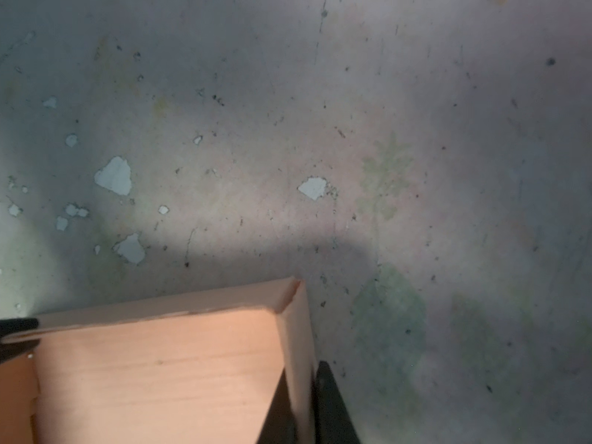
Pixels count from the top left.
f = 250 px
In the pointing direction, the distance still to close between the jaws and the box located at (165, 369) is 1.5 cm.
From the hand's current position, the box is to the left.
